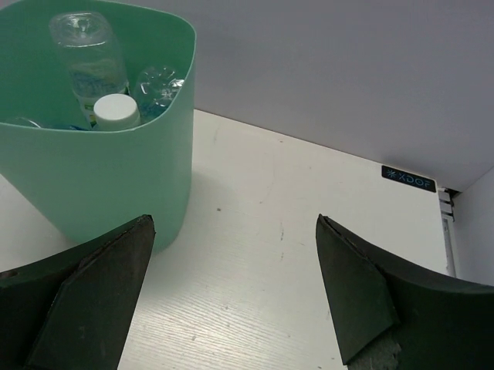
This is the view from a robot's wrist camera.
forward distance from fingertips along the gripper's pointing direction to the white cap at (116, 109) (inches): 6.1
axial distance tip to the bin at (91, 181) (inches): 3.9
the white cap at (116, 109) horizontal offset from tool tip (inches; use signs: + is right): -4.7
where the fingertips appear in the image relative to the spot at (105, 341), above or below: above
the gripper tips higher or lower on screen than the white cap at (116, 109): lower
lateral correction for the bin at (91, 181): left
